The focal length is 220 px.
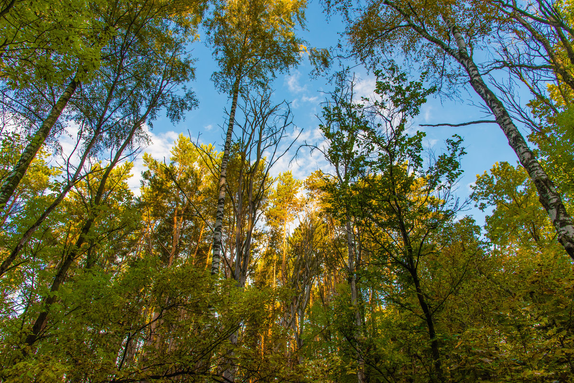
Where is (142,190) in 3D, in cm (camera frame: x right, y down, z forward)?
(-718, -7, 1090)

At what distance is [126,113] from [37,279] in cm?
439

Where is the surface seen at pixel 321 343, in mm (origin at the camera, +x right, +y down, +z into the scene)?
(823, 3662, 5289)

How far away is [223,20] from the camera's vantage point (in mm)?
6348

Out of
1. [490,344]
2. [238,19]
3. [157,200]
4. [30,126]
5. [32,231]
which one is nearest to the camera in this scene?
[490,344]

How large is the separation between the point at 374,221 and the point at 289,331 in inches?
84.9

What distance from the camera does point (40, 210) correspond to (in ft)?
13.1

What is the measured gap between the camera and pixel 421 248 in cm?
362

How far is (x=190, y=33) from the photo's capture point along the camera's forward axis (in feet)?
26.1

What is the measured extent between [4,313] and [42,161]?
7850mm

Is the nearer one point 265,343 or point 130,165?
point 265,343

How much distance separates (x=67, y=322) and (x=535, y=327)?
222 inches

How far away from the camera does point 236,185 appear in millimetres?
6516

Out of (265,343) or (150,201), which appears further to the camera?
(150,201)

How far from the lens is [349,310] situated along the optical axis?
506 centimetres

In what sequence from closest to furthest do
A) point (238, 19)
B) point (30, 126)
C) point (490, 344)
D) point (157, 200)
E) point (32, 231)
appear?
point (490, 344) < point (32, 231) < point (30, 126) < point (238, 19) < point (157, 200)

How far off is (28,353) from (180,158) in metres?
9.70

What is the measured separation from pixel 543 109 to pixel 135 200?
16.0 metres

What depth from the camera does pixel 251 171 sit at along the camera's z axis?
15.0 ft

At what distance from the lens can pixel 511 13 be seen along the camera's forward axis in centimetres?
534

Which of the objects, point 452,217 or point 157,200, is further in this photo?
point 157,200

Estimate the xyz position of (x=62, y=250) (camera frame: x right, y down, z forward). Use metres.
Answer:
(-4.35, 1.14, 4.27)

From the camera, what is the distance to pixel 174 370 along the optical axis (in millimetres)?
2254
